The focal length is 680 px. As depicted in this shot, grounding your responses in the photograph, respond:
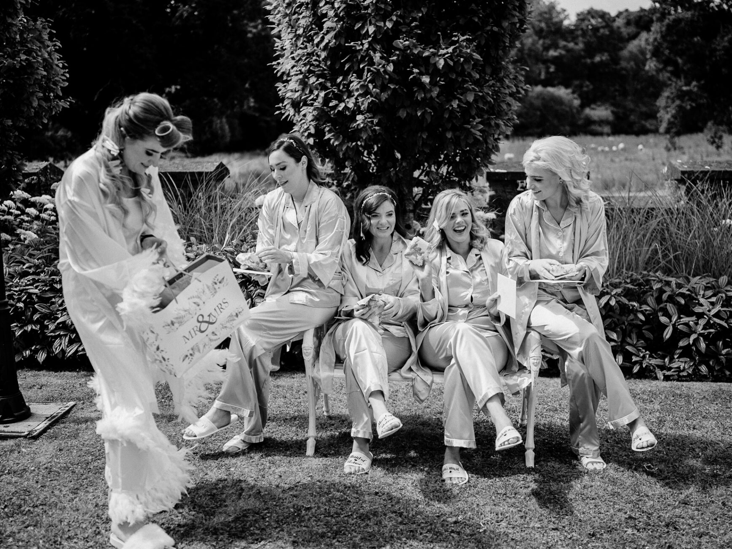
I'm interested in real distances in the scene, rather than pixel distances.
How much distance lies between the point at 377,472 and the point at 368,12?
3.29 meters

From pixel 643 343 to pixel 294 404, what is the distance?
258 cm

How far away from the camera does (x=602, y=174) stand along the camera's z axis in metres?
14.4

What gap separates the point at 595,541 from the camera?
109 inches

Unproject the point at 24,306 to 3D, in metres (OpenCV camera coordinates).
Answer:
(-2.66, 0.25, 5.26)

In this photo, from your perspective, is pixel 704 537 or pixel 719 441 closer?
pixel 704 537

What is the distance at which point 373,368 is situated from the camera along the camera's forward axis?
11.4 feet

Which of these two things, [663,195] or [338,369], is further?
[663,195]

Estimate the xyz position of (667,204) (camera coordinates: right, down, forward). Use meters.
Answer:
(2.53, -0.59, 5.68)

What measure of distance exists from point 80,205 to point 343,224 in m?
1.69

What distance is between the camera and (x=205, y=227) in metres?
5.75

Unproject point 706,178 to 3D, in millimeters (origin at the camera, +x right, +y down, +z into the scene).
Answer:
(2978, -845, 5931)

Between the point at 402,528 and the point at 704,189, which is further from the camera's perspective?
the point at 704,189

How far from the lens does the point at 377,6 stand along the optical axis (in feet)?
16.2

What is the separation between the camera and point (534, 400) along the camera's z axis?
348 cm

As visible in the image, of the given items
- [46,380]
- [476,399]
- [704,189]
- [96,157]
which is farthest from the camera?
[704,189]

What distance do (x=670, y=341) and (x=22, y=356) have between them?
4915 millimetres

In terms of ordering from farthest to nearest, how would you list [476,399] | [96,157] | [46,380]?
[46,380] > [476,399] > [96,157]

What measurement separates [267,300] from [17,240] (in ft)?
10.5

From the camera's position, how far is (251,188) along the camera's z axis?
6.31 metres

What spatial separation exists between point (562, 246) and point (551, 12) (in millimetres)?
48743

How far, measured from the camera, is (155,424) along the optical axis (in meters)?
2.70

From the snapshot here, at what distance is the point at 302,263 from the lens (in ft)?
12.5
